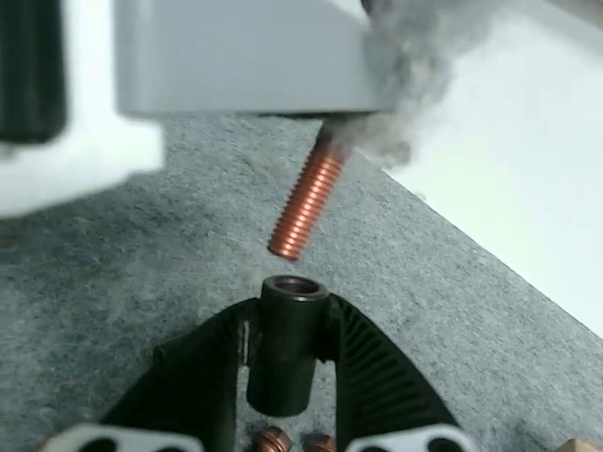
The longest measurement of the copper bolt at (325, 162) is around 3.3 centimetres.
The overall length of the dark cylindrical metal sleeve at (294, 301) works out to 4.2 centimetres.
The dark cylindrical metal sleeve at (294, 301) is approximately 1.6 centimetres in width.
